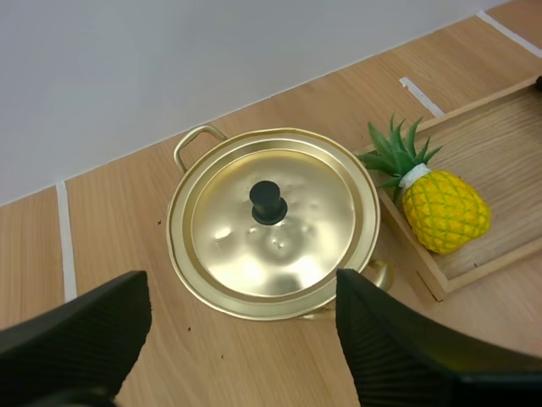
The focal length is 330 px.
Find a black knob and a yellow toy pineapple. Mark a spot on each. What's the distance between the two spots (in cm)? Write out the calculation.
Black knob: pixel (267, 201), depth: about 23.7 cm
Yellow toy pineapple: pixel (444, 210), depth: about 25.5 cm
Offset in the image plane: about 13.7 cm
Depth offset = 25.5 - 23.7 = 1.8 cm
Straight-line distance = sqrt(offset in the image plane^2 + depth offset^2) = sqrt(13.7^2 + 1.8^2) = 13.8 cm
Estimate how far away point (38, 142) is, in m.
0.358
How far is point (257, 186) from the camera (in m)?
0.245
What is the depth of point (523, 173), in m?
0.323
